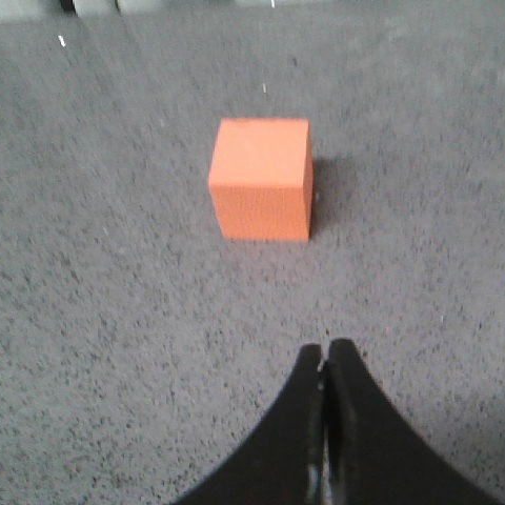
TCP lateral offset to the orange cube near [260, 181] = left by 4 cm
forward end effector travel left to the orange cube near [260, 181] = 21 cm
